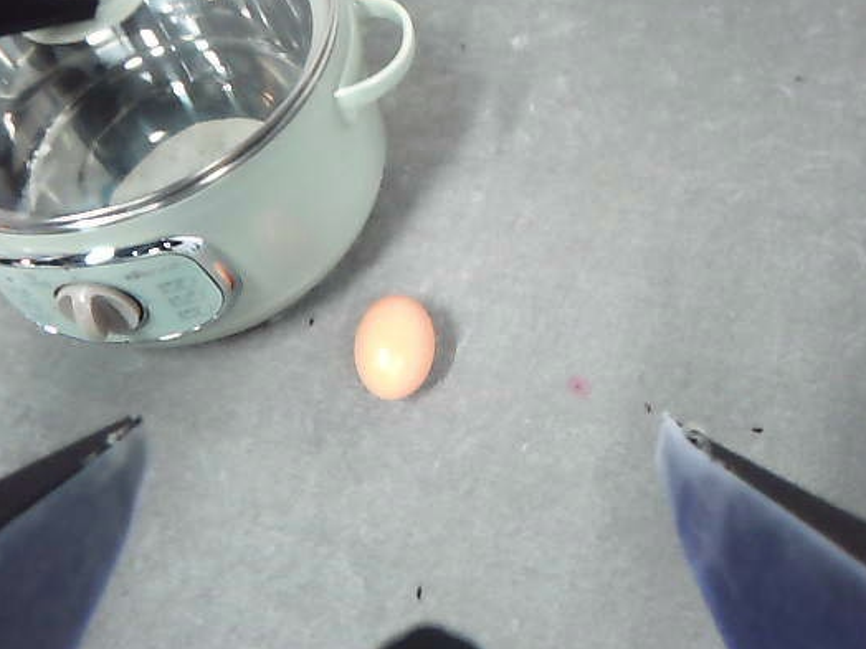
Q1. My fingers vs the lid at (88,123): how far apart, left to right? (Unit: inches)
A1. The lateral shift required before the jaws line up with the lid at (88,123) is 8.2 inches left.

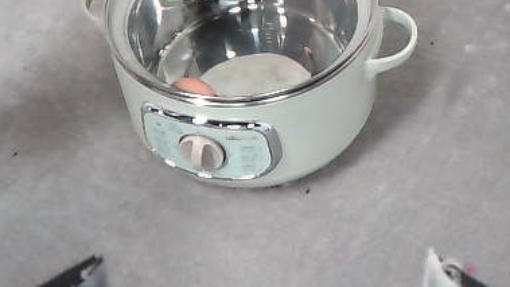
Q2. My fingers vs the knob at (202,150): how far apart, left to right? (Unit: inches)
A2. The lateral shift required before the jaws line up with the knob at (202,150) is 2.4 inches left.

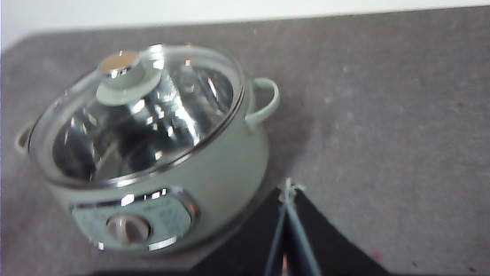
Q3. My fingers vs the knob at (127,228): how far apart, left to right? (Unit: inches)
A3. The lateral shift required before the jaws line up with the knob at (127,228) is 6.0 inches left.

